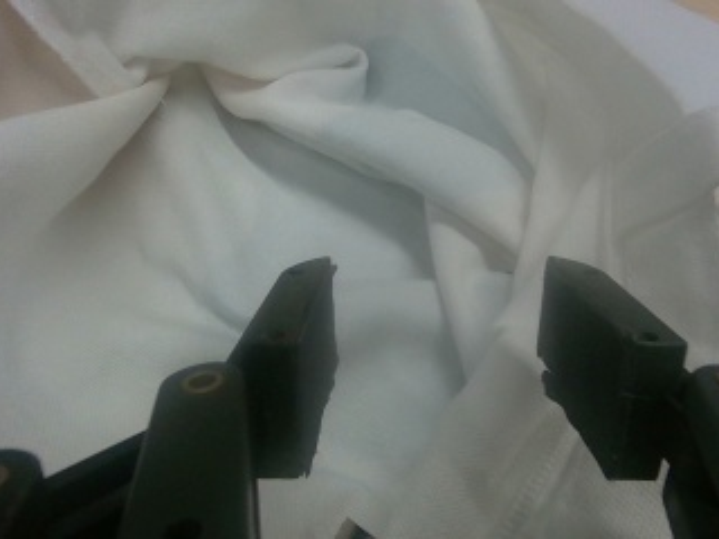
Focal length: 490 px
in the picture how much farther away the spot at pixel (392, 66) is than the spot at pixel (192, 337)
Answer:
51 mm
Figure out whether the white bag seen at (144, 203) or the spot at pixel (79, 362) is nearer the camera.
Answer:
the spot at pixel (79, 362)
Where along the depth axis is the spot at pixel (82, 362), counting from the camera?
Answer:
160 mm
